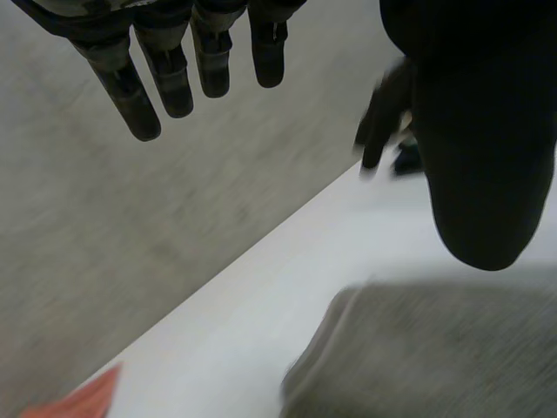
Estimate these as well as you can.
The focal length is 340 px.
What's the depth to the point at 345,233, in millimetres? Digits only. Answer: 571
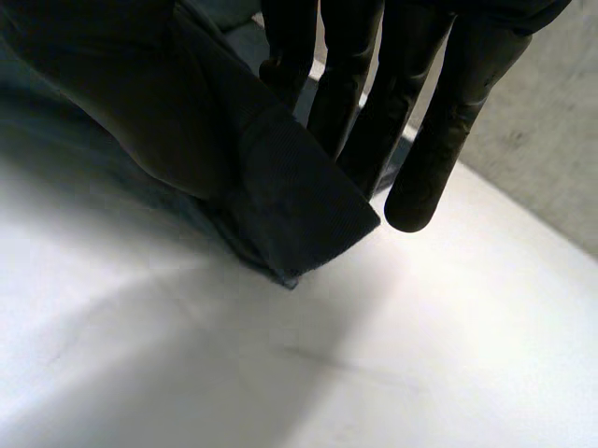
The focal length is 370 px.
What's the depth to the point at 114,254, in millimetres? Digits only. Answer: 166
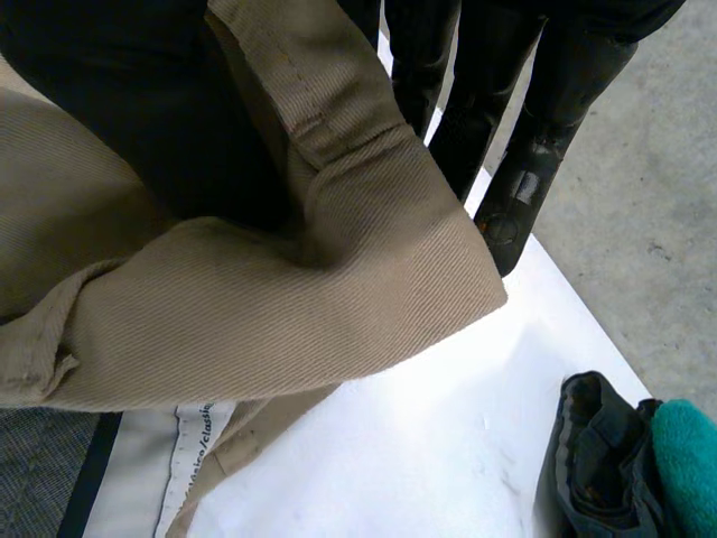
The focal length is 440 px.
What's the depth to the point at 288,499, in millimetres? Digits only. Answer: 174
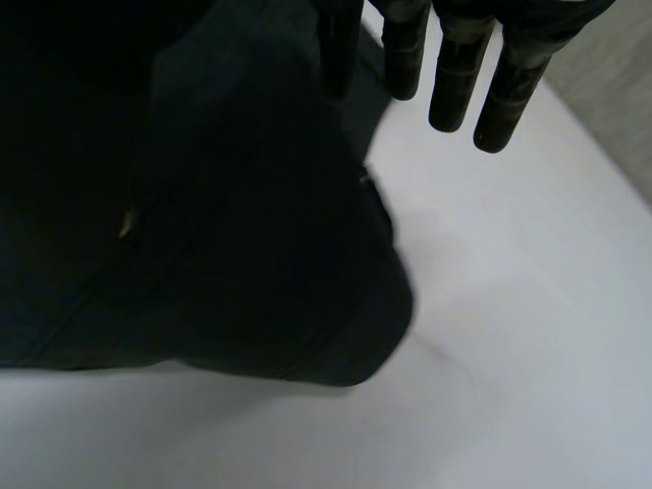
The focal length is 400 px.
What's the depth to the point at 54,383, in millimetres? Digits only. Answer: 144
